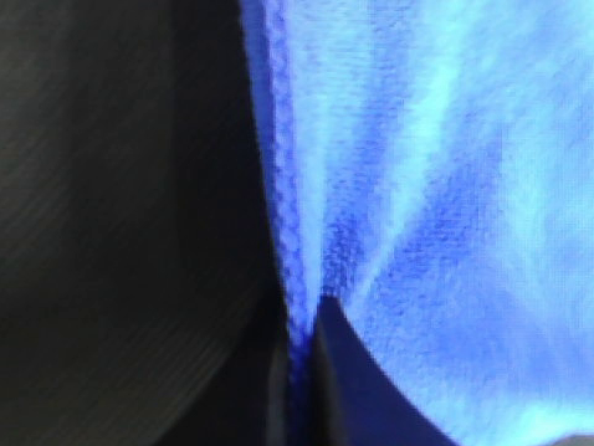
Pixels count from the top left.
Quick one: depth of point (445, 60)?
In this image, the depth of point (445, 60) is roughly 0.117 m.

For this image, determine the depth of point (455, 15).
In camera coordinates, point (455, 15) has a depth of 0.115 m.

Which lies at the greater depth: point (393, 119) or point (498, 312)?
Checking point (393, 119) against point (498, 312), the farther from the camera turns out to be point (498, 312).

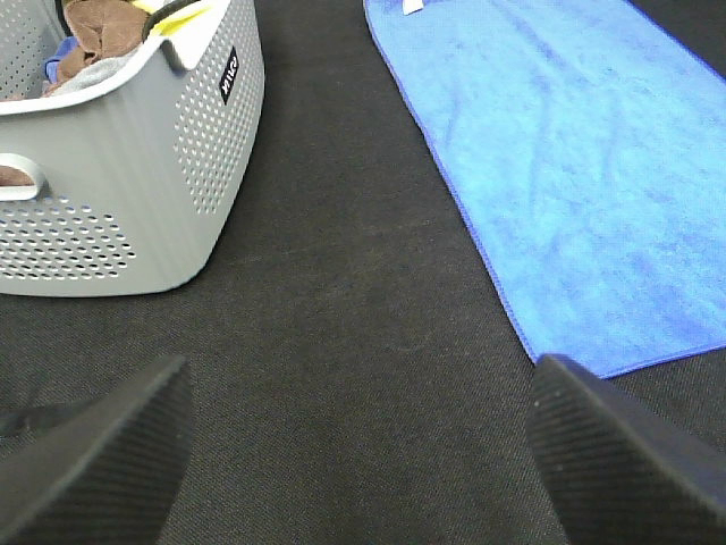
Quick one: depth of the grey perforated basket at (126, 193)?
In this image, the depth of the grey perforated basket at (126, 193) is roughly 0.361 m.

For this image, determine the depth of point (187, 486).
In camera coordinates, point (187, 486) has a depth of 0.353 m.

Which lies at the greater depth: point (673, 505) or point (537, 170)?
Checking point (673, 505) against point (537, 170), the farther from the camera turns out to be point (537, 170).

